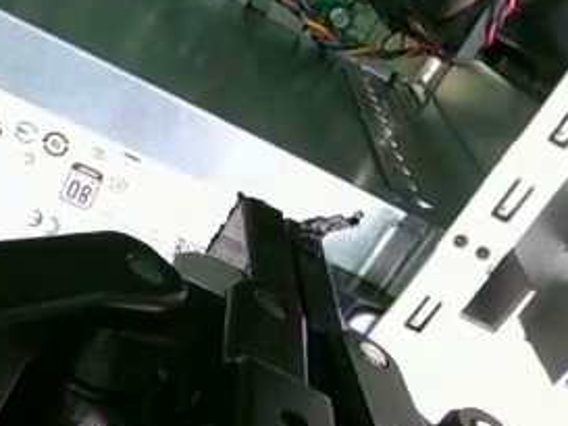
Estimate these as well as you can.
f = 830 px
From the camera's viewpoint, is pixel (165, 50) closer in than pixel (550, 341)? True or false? True
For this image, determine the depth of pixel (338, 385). 0.114 m
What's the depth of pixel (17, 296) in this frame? 0.094 m
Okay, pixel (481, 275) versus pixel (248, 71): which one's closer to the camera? Pixel (481, 275)
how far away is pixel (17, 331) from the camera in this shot 0.093 m
